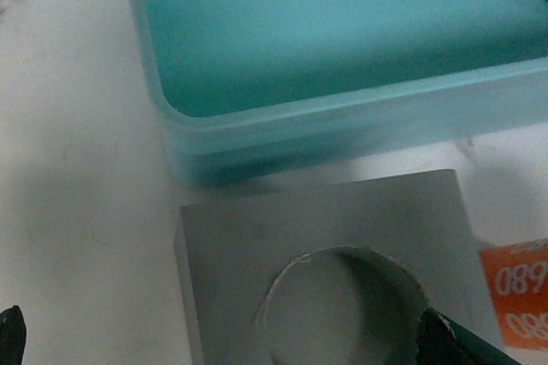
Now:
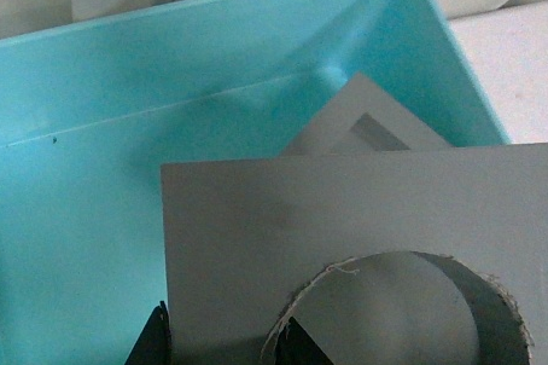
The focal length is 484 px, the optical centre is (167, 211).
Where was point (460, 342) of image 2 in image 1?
moved
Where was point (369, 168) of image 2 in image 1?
moved
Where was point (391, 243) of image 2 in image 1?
moved
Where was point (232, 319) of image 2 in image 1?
moved
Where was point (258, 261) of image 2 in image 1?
moved
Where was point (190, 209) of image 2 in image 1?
moved
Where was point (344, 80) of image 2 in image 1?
out of view
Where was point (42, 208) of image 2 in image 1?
out of view
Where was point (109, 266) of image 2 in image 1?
out of view
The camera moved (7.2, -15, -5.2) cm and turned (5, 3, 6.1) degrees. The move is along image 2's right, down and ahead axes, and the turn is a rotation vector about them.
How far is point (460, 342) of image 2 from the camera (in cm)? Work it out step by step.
Match in image 1: it moved, so can't triangulate
Depth by eye ~ 10.7 cm
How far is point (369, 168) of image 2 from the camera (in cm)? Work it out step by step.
Match in image 1: it moved, so can't triangulate
Depth by eye ~ 9.2 cm
